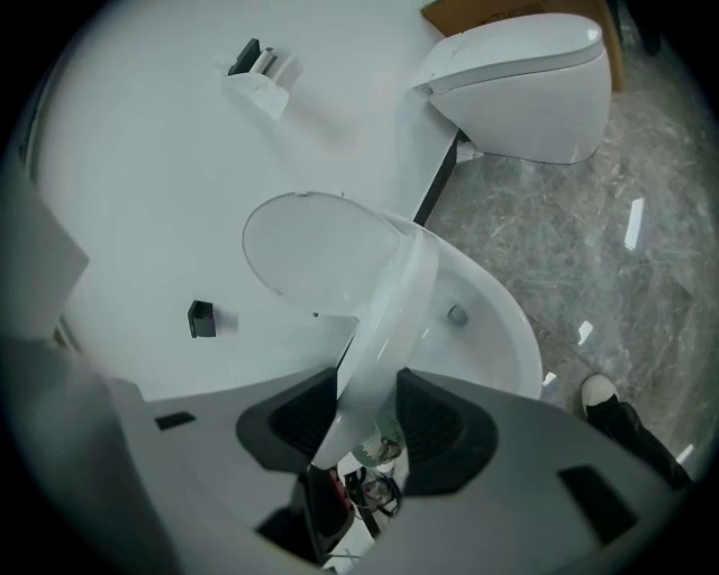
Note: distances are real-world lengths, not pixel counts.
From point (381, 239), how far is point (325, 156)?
47.5 cm

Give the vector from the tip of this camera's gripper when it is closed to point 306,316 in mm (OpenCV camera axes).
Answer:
(-344, 129, 885)

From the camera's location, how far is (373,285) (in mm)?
535

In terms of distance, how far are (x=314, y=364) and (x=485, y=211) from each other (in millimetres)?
1504

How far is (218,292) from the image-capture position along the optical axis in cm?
70.3

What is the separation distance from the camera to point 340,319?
1.11 meters

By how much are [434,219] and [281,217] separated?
2.702ft

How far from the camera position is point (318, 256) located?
459 millimetres

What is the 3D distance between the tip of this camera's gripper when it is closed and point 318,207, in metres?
0.40

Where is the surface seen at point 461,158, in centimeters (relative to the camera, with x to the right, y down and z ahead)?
(55.8, -73.2, 76.0)

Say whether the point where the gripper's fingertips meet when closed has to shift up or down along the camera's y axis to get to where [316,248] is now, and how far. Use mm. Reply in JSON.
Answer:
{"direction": "up", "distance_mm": 155}

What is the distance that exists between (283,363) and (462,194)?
1584 millimetres

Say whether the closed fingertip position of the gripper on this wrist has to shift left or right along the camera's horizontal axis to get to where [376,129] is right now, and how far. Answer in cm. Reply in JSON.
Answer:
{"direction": "right", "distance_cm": 6.4}

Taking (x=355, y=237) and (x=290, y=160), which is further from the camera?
(x=290, y=160)

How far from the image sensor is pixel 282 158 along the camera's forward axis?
54.1 cm

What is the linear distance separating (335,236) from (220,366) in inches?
50.37

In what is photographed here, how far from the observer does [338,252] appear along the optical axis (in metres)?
0.46

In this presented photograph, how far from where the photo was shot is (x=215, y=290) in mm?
692

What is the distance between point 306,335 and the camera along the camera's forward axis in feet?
3.51

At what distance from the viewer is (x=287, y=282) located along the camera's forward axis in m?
0.48

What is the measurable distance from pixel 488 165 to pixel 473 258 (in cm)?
50.5

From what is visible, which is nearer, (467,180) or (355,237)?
(355,237)

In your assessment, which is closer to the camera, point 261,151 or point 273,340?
point 261,151

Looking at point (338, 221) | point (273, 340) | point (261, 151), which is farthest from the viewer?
point (273, 340)

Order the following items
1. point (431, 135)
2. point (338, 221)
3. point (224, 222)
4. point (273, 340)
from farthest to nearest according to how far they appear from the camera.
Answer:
point (273, 340)
point (431, 135)
point (224, 222)
point (338, 221)

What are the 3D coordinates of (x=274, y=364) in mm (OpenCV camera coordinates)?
(-661, 581, 1108)

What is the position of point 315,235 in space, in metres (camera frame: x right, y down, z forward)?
(-0.129, -0.135, 0.429)
